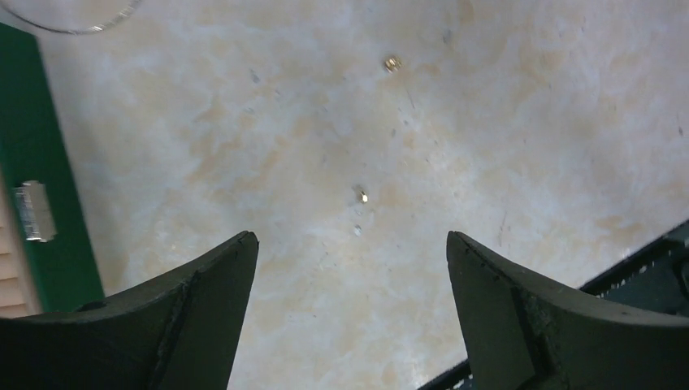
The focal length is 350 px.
Distance of point [74, 278] from the lens?
(A) 64 millimeters (B) 241 millimeters (C) 33 millimeters (D) 124 millimeters
B
Depth comparison between point [144, 238] and point [633, 111]: which is farther?
(A) point [144, 238] (B) point [633, 111]
B
Give the depth of point [646, 296] relative to the camera.
(A) 347 millimeters (B) 72 millimeters (C) 158 millimeters (D) 759 millimeters
A
What is the distance between the camera and point [314, 136]?
(A) 278 millimeters (B) 140 millimeters
A
I'd like the distance from the camera to point [197, 331].
(A) 163 millimeters (B) 93 millimeters
B
Report the depth value at point [192, 307].
(A) 363 millimeters (B) 89 millimeters (C) 180 millimeters
B
If you stretched a string from point [633, 111] straight to point [192, 307], how long would it be?
(A) 389 millimeters (B) 699 millimeters
A
